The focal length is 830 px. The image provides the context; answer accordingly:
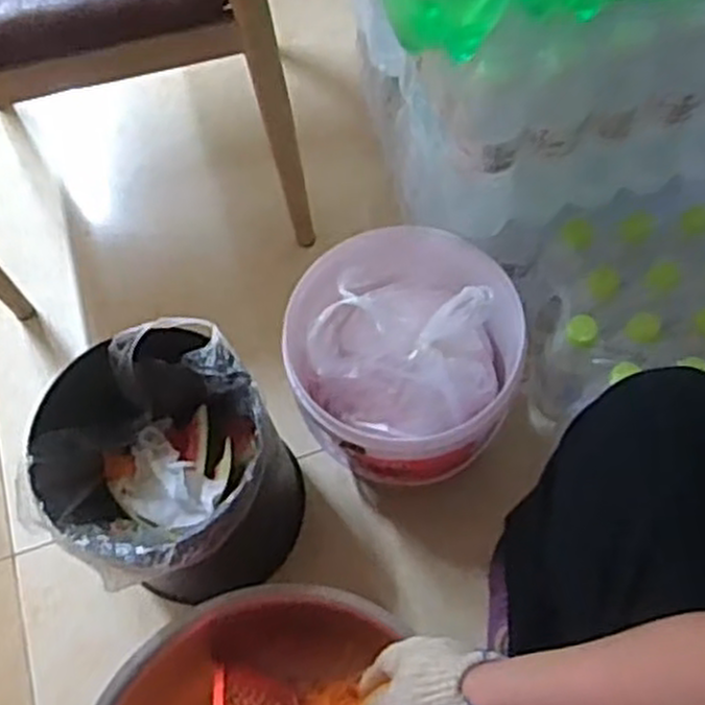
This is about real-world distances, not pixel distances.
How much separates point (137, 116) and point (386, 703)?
3.159 ft

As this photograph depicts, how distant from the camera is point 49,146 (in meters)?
1.225

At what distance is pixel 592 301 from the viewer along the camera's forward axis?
0.819 m

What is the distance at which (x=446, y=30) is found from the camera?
2.096 ft

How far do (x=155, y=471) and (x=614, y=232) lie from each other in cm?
54.6

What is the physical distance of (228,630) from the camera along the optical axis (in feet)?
2.799

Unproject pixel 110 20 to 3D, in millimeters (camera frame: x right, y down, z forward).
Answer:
(-219, -301, 763)

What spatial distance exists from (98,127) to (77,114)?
0.040m

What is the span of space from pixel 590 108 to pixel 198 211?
62.1 cm

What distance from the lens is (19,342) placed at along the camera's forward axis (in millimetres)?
1102

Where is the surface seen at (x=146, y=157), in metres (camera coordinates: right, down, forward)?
(-0.299, -0.285, 1.226)

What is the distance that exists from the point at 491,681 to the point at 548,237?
48.3 centimetres

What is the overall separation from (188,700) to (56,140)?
0.808m

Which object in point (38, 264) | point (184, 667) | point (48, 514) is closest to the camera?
point (48, 514)

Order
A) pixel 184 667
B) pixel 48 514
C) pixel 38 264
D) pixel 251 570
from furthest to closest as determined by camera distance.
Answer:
pixel 38 264 > pixel 251 570 > pixel 184 667 > pixel 48 514

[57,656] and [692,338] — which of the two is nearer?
[692,338]

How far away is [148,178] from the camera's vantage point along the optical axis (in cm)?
120.7

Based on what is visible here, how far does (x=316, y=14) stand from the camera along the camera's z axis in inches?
50.82

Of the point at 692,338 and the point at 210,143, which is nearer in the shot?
the point at 692,338

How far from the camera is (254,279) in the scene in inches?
44.10

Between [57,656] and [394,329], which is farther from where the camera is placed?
[57,656]

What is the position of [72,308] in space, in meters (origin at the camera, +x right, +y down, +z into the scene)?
(-0.366, -0.058, 1.112)

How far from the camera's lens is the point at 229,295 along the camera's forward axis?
1.116 m
